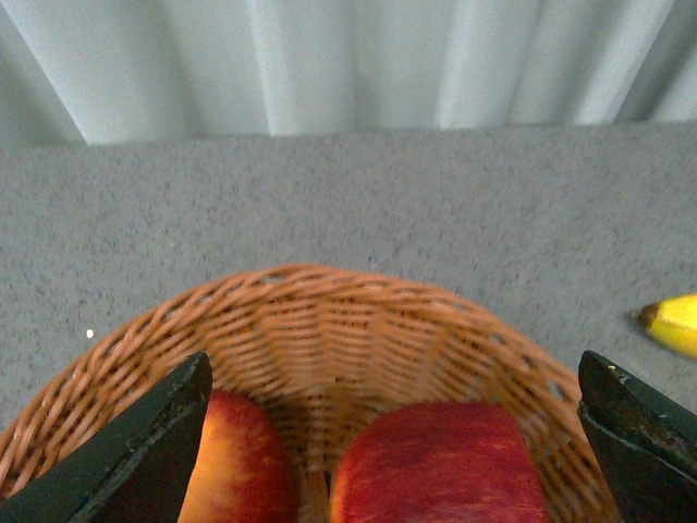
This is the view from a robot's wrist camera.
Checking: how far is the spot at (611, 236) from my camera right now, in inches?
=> That's 11.2 inches.
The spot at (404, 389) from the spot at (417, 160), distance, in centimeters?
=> approx 19.9 centimeters
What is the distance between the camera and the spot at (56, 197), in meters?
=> Estimated at 0.316 meters.
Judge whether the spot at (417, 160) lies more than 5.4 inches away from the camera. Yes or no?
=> Yes.
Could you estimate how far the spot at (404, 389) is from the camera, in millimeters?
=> About 191 millimeters from the camera.
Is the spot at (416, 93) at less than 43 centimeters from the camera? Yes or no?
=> Yes.
